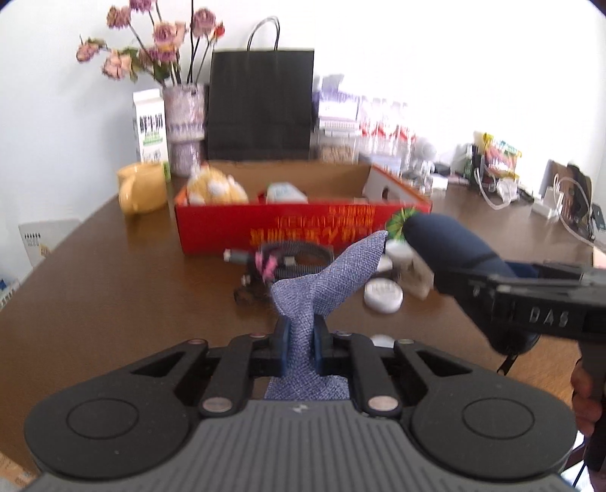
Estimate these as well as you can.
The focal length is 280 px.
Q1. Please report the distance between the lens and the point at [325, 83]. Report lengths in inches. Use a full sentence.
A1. The range from the camera to the point at [325, 83] is 25.8 in.

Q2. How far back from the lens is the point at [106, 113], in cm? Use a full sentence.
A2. Measured from the camera, the point at [106, 113] is 64.4 cm away.

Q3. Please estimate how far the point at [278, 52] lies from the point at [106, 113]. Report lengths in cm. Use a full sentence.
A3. The actual distance between the point at [278, 52] and the point at [106, 113] is close to 55.7 cm.

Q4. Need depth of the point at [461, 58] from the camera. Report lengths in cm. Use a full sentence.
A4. In this image, the depth of the point at [461, 58] is roughly 64.9 cm.

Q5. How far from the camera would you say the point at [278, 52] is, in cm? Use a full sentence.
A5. From the lens, the point at [278, 52] is about 55.7 cm away.

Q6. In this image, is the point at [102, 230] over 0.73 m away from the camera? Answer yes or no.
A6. no

